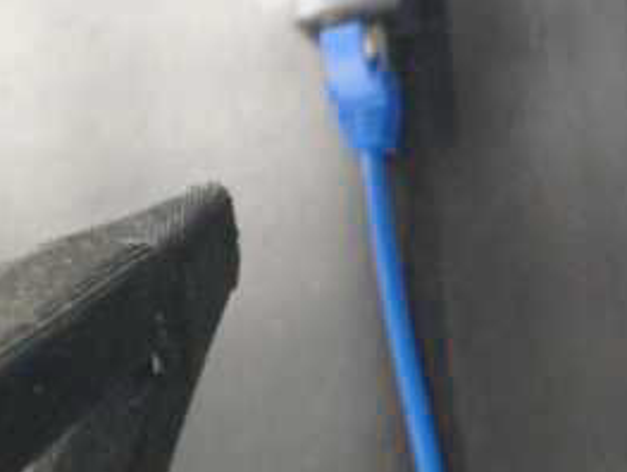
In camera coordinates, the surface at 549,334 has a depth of 11.2 inches.
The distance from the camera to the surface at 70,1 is 13.1 inches.
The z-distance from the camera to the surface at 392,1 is 11.5 inches.
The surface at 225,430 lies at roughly 11.6 inches from the camera.
